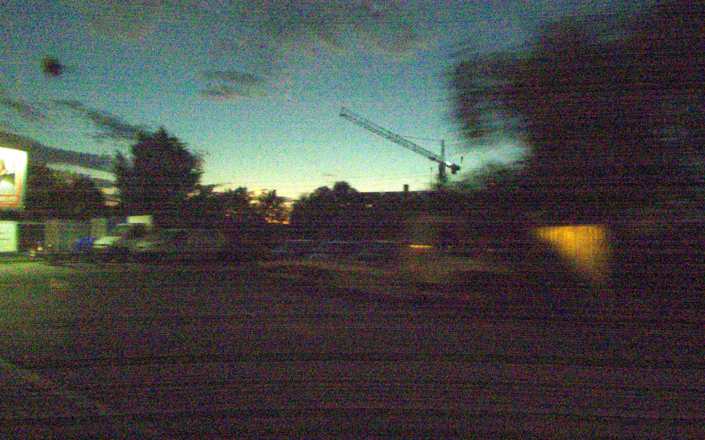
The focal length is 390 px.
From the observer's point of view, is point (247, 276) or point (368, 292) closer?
point (368, 292)

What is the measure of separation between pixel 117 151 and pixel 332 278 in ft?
78.0

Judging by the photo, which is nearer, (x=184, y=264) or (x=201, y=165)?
(x=184, y=264)

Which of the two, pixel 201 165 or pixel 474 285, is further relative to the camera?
pixel 201 165

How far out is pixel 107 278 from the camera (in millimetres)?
13493

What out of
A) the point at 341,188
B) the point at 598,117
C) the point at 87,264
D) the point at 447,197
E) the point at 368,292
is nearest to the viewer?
the point at 598,117

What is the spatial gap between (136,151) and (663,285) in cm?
3051

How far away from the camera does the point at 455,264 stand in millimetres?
8724

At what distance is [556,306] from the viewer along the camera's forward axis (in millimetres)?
10753

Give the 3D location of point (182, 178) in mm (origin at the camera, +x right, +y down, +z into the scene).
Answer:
(-12150, -2857, 27997)

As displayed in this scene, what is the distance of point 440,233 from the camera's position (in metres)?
10.8

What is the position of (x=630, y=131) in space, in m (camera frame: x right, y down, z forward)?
(4.44, -1.36, 6.35)

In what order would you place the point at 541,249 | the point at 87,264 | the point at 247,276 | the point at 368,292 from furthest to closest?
1. the point at 87,264
2. the point at 247,276
3. the point at 541,249
4. the point at 368,292

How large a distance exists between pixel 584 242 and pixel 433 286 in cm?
527

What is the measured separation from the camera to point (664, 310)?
13.1m

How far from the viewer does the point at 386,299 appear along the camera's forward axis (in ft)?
34.6

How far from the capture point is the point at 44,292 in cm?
1013

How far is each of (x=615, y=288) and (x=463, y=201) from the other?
4907mm

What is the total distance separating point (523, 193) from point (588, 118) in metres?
4.80

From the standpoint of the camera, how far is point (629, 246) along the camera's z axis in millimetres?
13544

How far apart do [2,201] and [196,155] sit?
12.3 meters

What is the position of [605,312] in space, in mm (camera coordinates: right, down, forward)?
(6455, 2265, 10050)

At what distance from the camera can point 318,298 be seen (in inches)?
397
